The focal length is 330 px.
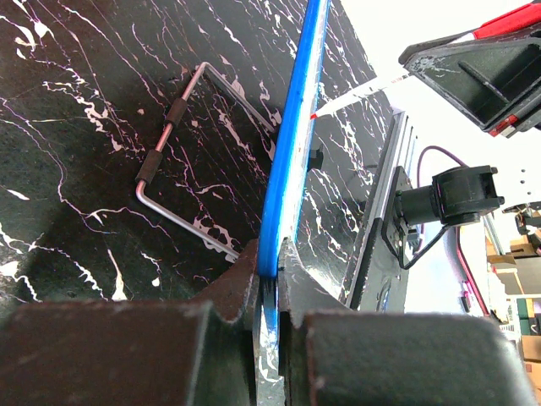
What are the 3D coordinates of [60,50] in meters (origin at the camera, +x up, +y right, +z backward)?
(0.101, -0.136, -0.210)

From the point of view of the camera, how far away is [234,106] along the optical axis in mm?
326

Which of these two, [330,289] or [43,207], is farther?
[330,289]

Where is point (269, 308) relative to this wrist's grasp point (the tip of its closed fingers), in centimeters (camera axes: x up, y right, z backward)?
(-1.9, 0.1, 2.6)

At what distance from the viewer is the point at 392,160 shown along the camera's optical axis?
2.061 feet

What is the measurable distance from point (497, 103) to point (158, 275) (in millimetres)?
280

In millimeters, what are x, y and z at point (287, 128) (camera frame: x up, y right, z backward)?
(25, 5, -109)

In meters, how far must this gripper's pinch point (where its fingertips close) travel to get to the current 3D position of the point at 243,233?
0.149

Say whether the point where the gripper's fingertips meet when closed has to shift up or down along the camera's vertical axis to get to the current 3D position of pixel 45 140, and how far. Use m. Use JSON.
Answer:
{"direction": "up", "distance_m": 0.058}

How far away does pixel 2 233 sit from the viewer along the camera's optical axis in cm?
16.8

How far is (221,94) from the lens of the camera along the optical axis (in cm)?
31.5

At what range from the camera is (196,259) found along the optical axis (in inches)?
10.01

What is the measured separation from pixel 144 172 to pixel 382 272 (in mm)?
378

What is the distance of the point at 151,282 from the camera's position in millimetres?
223

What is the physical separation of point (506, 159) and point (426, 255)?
0.388 metres

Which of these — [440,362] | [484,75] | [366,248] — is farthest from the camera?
[366,248]

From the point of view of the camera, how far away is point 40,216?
0.599 ft

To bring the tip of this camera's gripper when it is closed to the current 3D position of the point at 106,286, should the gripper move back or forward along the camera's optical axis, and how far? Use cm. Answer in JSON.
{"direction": "forward", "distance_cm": 5.1}

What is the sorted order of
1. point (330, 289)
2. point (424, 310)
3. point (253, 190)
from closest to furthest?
point (253, 190) → point (330, 289) → point (424, 310)

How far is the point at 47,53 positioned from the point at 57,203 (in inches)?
3.79

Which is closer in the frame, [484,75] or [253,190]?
[484,75]

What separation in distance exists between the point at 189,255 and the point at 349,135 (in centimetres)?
35.7

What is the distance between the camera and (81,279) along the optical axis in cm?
19.1

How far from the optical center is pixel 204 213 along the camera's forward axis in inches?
10.61

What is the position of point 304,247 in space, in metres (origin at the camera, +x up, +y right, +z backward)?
(-0.045, 0.036, -0.363)

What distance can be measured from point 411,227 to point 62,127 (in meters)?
0.565
